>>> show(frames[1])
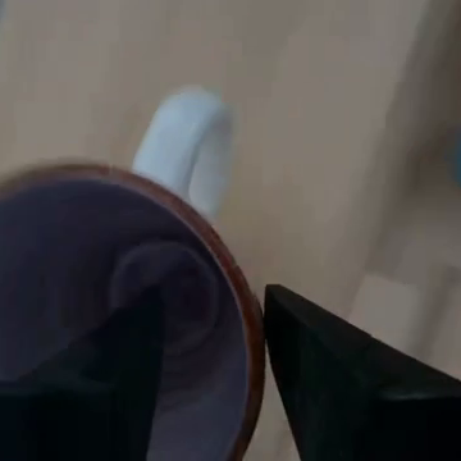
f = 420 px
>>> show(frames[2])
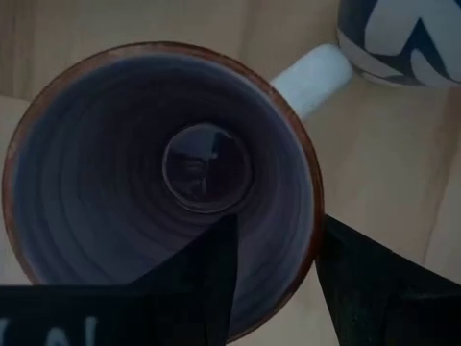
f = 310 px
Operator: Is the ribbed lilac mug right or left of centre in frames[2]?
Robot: left
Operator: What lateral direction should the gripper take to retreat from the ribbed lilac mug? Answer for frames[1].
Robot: right
